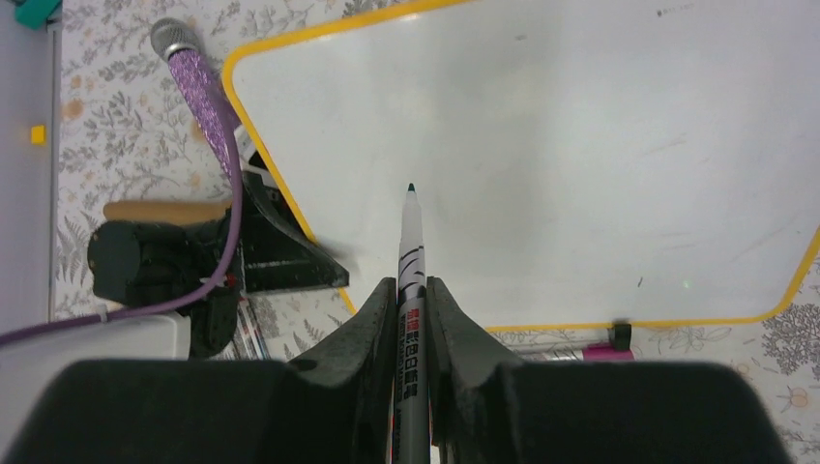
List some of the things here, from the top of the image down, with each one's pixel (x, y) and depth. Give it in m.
1. purple microphone: [173, 41]; 0.480 m
2. yellow plastic block: [38, 132]; 0.620 m
3. white board with yellow edge: [569, 162]; 0.253 m

